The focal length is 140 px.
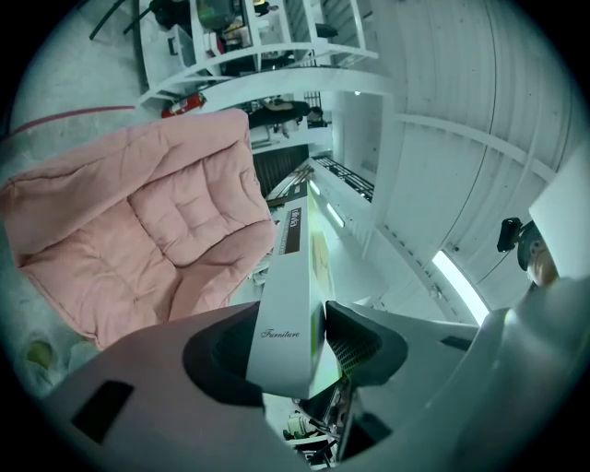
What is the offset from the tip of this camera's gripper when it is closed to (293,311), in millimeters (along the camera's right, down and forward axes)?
(-10, -10, -38)

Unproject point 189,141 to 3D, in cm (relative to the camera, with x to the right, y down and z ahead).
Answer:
(-31.4, -27.0, 30.4)

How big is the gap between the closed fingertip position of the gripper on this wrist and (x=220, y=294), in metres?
0.474

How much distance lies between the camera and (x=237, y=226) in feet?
2.007

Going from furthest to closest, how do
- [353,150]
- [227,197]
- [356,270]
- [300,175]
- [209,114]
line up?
[300,175] → [353,150] → [356,270] → [227,197] → [209,114]

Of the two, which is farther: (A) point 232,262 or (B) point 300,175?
(B) point 300,175

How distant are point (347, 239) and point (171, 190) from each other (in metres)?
3.993

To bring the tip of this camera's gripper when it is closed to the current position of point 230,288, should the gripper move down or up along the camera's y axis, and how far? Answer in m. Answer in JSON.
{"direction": "down", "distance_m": 0.160}

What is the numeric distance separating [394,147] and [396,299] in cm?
289.9

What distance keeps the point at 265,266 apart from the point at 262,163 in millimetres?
2658

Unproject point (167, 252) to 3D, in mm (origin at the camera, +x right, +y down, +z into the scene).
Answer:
(-479, 69, 406)

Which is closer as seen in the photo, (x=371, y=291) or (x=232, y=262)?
(x=232, y=262)

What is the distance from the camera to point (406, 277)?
210.7 centimetres

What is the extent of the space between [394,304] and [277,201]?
3.884 m

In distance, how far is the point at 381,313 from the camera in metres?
0.064

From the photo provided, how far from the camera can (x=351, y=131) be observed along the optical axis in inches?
133.07

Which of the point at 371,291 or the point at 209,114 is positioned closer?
the point at 209,114

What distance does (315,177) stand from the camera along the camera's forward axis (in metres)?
5.137

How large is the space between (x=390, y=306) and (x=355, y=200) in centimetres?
269.5

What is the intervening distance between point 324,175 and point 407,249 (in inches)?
134.81

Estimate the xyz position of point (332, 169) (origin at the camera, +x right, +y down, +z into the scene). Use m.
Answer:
(1.287, -2.343, 4.729)

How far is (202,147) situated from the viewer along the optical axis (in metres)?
0.363

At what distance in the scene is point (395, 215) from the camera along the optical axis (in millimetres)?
2173

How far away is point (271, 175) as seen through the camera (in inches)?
152.78

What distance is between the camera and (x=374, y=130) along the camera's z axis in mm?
2620

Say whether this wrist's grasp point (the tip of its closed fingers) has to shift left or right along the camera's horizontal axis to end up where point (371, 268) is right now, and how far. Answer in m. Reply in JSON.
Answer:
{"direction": "right", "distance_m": 1.834}

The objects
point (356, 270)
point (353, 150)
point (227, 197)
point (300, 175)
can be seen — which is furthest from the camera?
point (300, 175)
